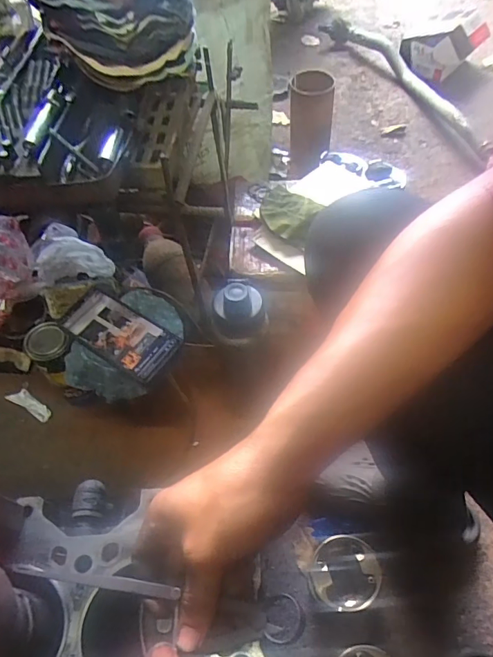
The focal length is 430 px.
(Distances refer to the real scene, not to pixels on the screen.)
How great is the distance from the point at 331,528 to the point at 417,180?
33.78 inches

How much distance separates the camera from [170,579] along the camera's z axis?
26.6 cm

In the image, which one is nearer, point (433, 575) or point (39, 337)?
point (433, 575)

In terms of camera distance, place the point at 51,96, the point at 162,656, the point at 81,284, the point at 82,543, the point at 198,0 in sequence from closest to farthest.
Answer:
the point at 162,656, the point at 82,543, the point at 51,96, the point at 81,284, the point at 198,0

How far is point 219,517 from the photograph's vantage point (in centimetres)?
23.2

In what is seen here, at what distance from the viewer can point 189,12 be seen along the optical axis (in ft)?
2.057

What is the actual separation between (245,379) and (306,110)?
688mm

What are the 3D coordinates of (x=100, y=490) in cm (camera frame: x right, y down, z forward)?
(-13.2, 15.2, 38.1)

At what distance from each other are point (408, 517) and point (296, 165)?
35.89 inches

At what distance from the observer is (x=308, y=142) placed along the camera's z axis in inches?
48.02

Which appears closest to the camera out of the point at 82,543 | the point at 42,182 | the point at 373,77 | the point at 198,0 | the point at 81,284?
the point at 82,543

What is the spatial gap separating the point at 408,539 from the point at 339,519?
0.340ft

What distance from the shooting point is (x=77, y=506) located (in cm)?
36.8

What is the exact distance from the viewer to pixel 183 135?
71.3 centimetres

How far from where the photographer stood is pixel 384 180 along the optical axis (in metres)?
1.012

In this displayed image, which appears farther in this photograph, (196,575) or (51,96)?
(51,96)

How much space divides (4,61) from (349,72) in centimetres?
103.6

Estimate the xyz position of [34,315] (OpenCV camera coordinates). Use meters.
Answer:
(-0.386, -0.008, 0.844)

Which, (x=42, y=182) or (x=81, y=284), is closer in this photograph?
(x=42, y=182)

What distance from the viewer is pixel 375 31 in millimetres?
1540

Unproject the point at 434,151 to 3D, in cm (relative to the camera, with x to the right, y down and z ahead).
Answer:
(47.7, -41.8, 117.3)

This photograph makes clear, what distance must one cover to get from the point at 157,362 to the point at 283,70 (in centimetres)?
120.6

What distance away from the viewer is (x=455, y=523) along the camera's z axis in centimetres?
56.9
